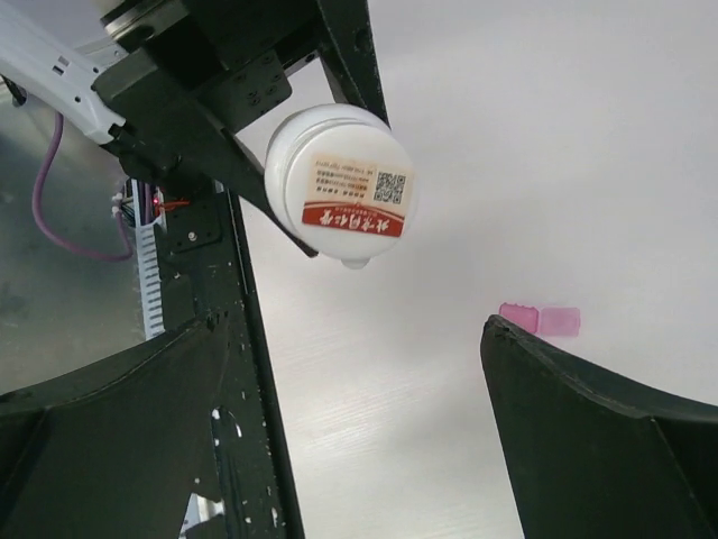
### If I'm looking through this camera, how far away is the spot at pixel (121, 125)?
434 millimetres

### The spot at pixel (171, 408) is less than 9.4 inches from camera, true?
yes

